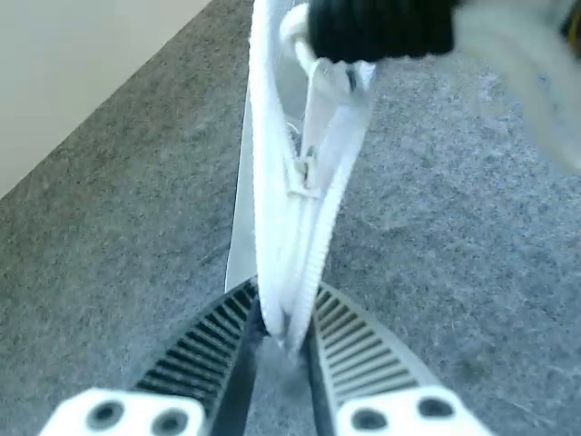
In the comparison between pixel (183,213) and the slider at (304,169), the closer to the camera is the slider at (304,169).
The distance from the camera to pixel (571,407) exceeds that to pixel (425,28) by 11 centimeters.
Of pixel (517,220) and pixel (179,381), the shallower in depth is pixel (179,381).
